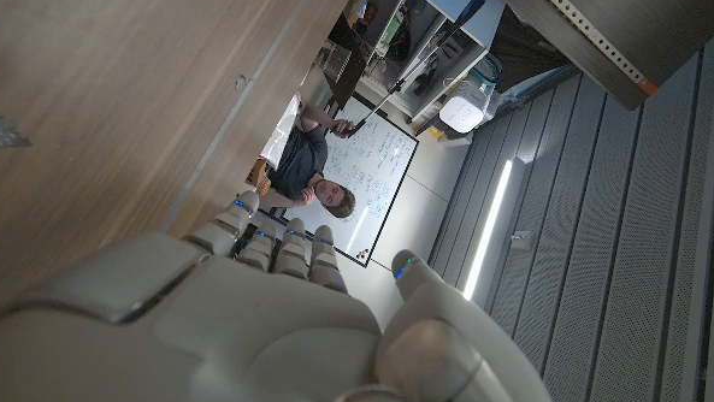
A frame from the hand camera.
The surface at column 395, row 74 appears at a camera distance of 2.6 meters.
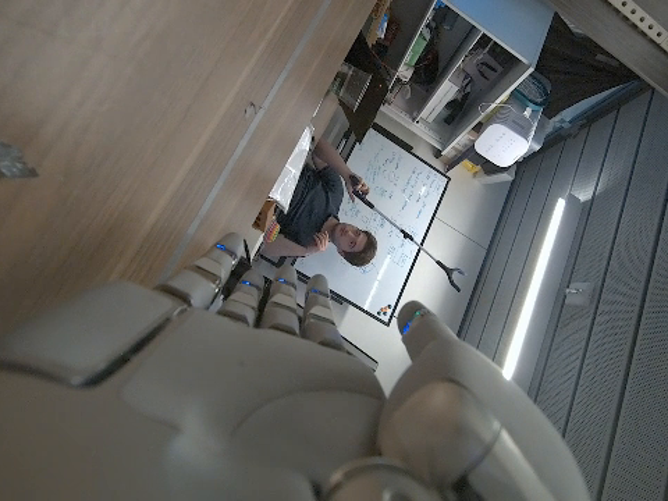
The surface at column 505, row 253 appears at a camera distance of 2.5 meters.
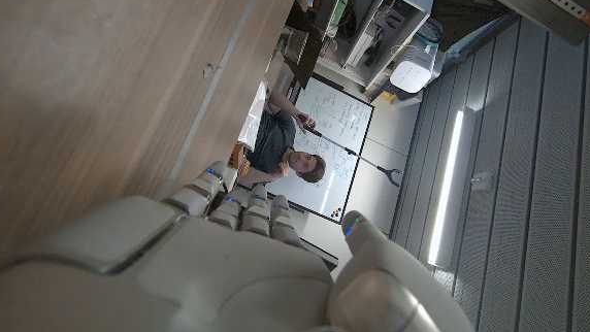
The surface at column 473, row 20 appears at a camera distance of 2.0 meters.
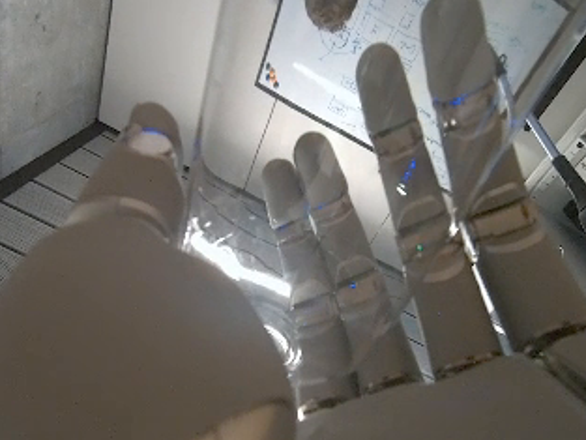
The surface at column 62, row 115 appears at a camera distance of 2.1 meters.
